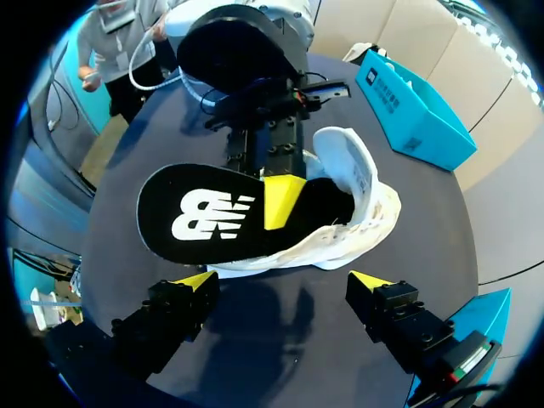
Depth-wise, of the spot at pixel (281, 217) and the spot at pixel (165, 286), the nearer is the spot at pixel (165, 286).
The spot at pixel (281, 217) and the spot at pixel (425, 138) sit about 15.8 inches from each other.
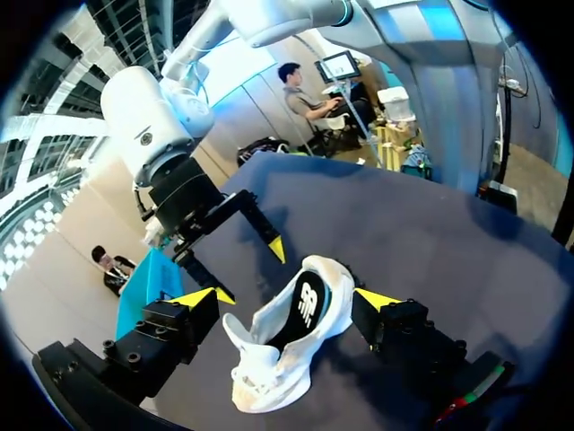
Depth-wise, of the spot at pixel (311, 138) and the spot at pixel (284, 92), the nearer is the spot at pixel (284, 92).
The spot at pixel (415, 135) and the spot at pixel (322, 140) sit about 43.5 inches from each other.
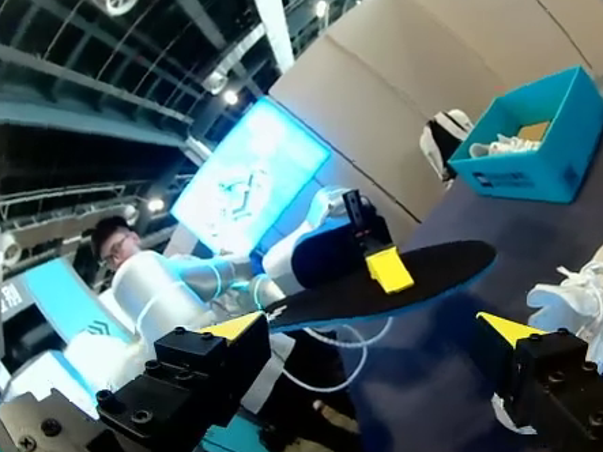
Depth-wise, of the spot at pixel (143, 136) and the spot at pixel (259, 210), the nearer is the spot at pixel (259, 210).
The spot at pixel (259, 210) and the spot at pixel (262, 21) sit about 201.8 inches from each other.
